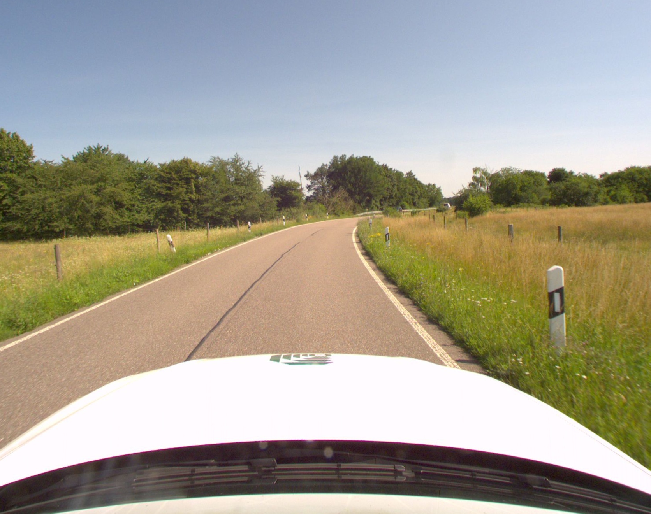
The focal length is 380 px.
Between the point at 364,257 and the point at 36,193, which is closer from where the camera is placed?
the point at 364,257

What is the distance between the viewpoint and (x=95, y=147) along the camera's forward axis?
146 ft

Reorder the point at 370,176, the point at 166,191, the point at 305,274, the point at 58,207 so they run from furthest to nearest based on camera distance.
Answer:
the point at 370,176, the point at 166,191, the point at 58,207, the point at 305,274

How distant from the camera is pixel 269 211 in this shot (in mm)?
52304

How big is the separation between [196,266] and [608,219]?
89.5 feet

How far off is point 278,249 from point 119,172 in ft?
133

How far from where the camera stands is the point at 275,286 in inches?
308

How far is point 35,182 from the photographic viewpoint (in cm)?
3717

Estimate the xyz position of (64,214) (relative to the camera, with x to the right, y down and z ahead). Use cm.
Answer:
(-3130, -484, 4238)

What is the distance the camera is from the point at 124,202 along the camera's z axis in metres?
42.5

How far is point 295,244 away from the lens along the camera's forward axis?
17477mm

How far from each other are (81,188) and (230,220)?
18397 millimetres

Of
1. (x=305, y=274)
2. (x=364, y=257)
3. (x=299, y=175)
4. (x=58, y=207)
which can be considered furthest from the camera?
(x=299, y=175)

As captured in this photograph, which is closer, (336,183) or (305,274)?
(305,274)

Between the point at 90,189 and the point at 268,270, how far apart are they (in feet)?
123

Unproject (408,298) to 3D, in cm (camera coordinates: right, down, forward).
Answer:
(142, 70, 689)

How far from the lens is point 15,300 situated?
605cm

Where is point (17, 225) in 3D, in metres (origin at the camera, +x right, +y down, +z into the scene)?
(-31.55, -3.09, 35.99)

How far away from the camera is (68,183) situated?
38551 millimetres

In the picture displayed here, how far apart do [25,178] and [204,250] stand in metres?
38.1

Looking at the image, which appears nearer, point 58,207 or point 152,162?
point 58,207

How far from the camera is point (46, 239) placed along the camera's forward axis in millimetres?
38396

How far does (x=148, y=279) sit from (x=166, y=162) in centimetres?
4608
